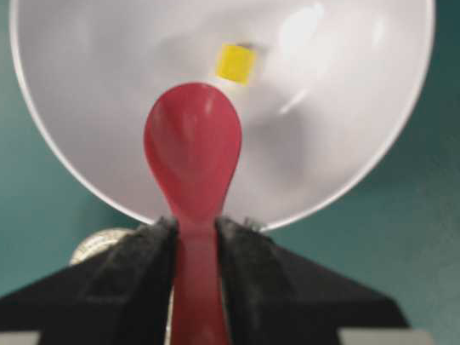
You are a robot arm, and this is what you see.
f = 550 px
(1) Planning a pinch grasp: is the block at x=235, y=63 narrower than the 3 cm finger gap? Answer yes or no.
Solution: Yes.
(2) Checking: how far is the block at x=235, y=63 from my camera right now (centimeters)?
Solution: ~24 cm.
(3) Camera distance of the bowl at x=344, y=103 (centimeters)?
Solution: ~22 cm.
